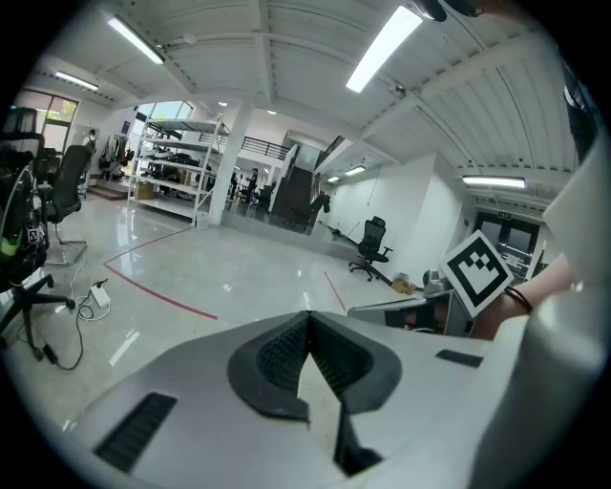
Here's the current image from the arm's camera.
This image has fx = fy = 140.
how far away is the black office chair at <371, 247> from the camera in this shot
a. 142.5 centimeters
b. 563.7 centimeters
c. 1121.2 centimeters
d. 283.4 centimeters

d. 283.4 centimeters

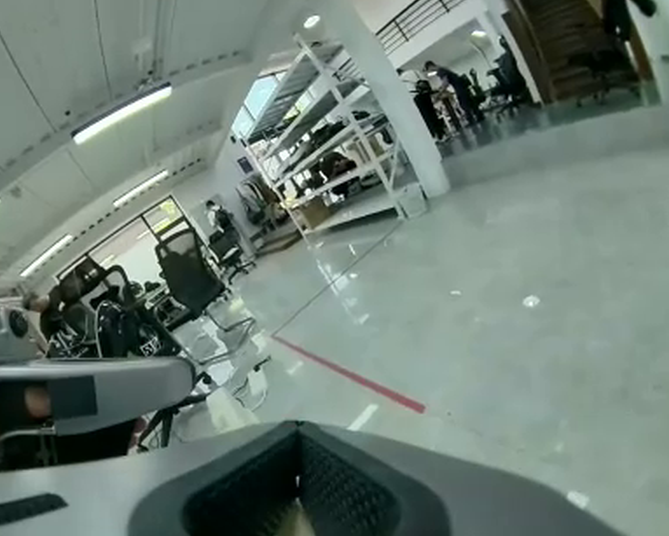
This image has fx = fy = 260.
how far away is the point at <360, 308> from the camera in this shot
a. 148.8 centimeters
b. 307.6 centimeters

a. 148.8 centimeters

